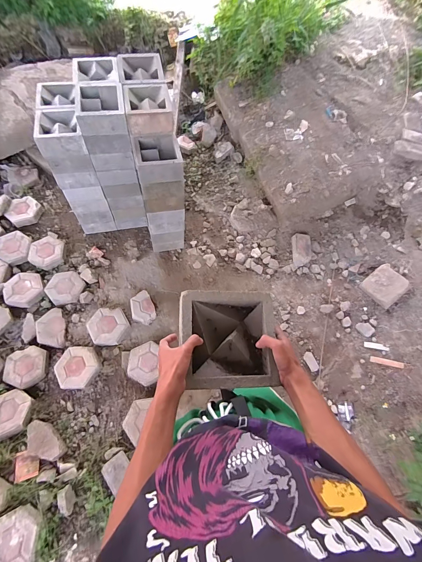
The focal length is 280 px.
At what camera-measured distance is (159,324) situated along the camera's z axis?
1.580 metres

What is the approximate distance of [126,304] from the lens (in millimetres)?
1599

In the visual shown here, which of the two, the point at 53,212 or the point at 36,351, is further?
the point at 53,212

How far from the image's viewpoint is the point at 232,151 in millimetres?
2011

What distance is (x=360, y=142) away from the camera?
178.7 centimetres

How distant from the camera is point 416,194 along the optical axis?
170.4cm

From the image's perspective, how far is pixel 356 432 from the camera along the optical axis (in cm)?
134.8

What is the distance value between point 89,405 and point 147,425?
1.062m

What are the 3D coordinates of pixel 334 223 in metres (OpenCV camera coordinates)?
(0.813, -0.379, 1.832)

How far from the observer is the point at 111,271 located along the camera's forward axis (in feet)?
5.518

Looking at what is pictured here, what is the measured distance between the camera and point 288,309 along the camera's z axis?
5.437 ft

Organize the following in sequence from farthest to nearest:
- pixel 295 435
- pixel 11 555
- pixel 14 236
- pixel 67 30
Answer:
pixel 67 30, pixel 14 236, pixel 11 555, pixel 295 435

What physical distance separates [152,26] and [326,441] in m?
2.776

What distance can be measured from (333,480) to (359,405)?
4.466 ft

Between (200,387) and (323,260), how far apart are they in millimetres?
1476

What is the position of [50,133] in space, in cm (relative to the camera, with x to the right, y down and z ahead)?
(-68.8, -63.1, 119.4)

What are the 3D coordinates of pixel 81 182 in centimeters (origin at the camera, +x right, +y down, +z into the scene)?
(-65.7, -49.6, 141.2)

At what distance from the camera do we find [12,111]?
175.2cm

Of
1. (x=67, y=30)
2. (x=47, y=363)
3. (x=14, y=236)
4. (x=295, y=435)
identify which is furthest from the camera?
(x=67, y=30)

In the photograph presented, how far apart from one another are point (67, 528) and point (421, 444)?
1499 millimetres

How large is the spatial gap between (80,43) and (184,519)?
282.2 centimetres

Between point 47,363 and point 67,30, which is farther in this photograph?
point 67,30
